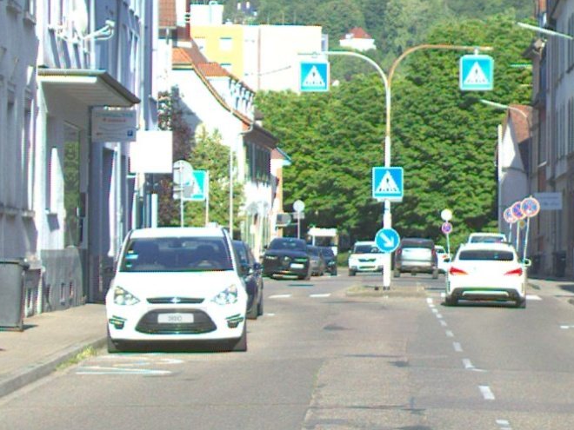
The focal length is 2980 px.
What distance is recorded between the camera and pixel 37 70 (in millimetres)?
46862

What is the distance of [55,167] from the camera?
50135mm

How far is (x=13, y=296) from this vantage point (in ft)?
143

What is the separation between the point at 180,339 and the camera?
125ft
